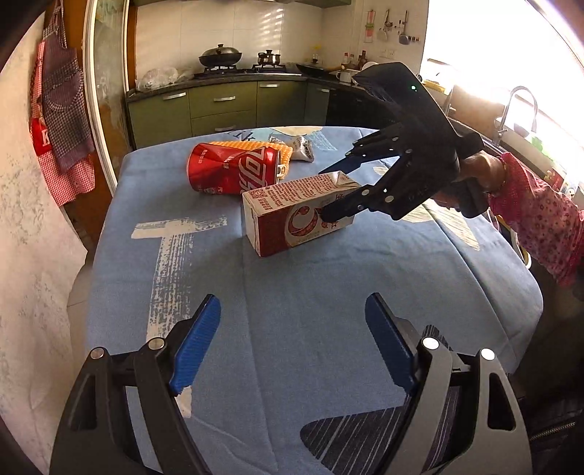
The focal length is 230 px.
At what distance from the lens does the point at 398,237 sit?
0.796 feet

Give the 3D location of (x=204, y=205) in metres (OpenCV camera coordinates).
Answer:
(-0.104, -0.044, 0.257)

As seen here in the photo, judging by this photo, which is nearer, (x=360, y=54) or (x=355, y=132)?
(x=355, y=132)

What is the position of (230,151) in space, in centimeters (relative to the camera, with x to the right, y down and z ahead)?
(-7.1, -10.5, 24.4)

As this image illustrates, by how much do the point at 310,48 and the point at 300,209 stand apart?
225.8 centimetres

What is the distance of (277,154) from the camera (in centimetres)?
24.5

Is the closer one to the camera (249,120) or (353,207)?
(353,207)

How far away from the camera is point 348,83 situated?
124.9cm

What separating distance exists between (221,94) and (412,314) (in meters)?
1.529

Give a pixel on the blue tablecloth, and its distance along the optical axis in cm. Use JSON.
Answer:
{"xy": [292, 277], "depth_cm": 19.4}

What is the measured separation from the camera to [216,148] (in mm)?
244

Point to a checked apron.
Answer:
(61, 110)

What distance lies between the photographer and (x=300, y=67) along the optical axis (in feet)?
4.658

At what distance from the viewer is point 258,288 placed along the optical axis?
0.603 feet

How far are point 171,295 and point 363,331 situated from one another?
0.161 meters

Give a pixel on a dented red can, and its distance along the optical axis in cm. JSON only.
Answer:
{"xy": [234, 171], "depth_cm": 23.5}

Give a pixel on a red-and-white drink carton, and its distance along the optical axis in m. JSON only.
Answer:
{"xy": [277, 204], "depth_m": 0.183}

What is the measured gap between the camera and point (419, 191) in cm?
14.9

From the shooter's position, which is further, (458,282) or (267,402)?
(458,282)

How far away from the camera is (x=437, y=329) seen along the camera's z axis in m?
0.160

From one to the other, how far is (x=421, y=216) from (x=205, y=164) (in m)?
0.290
